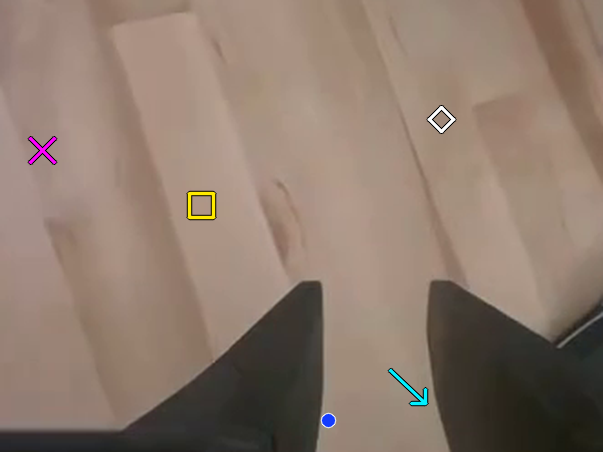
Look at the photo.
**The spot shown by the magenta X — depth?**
256 mm, roughly.

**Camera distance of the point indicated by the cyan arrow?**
Around 304 mm.

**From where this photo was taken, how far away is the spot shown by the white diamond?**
Close to 327 mm.

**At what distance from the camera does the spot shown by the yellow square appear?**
277 mm from the camera.

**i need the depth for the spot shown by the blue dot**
It's about 285 mm away.

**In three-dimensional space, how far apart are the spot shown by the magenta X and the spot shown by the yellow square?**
It's about 71 mm.

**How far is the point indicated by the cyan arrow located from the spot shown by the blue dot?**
Around 53 mm.

